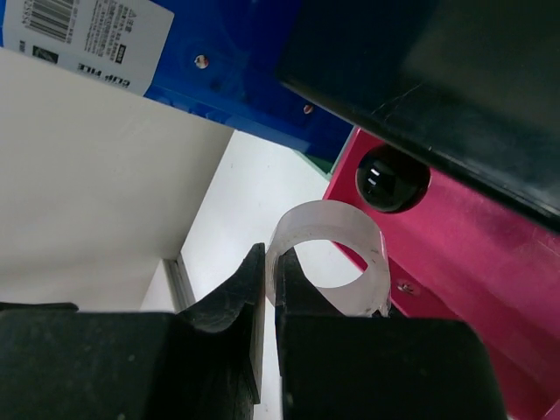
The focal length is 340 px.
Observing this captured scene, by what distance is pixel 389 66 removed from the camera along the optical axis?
119 mm

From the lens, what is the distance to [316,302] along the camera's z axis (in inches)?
3.27

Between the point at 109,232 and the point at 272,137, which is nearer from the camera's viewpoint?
the point at 272,137

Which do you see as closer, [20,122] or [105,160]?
[20,122]

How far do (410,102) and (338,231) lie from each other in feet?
0.163

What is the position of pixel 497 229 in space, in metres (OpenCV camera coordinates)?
(0.109, 0.012, 0.177)

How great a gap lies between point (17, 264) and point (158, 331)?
2.623 ft

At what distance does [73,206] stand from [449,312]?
2.162 feet

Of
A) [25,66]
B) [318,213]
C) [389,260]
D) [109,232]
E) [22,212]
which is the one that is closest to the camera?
[318,213]

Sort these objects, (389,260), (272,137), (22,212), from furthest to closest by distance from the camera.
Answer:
(22,212)
(272,137)
(389,260)

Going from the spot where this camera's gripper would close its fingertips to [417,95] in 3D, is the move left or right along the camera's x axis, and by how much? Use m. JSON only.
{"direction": "right", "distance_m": 0.047}

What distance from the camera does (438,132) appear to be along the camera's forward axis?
99 millimetres

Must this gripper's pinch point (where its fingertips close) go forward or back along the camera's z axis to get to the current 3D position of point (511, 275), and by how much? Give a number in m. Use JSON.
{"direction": "forward", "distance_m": 0.022}

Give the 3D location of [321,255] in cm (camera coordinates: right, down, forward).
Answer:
(3.8, 5.4, 38.9)

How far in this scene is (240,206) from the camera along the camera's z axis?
0.555 meters

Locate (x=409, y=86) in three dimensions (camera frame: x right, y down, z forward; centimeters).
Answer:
(3.9, -3.9, 11.1)

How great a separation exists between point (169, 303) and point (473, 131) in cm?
71.5

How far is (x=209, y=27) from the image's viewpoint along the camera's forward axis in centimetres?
19.5

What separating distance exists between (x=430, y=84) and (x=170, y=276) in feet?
2.426

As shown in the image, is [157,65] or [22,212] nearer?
[157,65]

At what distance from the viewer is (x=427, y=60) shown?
0.351 feet

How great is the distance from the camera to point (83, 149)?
58.2 cm

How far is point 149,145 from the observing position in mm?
626

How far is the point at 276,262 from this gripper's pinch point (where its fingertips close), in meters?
0.030

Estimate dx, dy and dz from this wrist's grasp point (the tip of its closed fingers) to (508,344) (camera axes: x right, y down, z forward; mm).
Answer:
(116, 49, 20)

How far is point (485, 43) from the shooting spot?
9.3cm

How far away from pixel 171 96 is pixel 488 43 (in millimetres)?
180
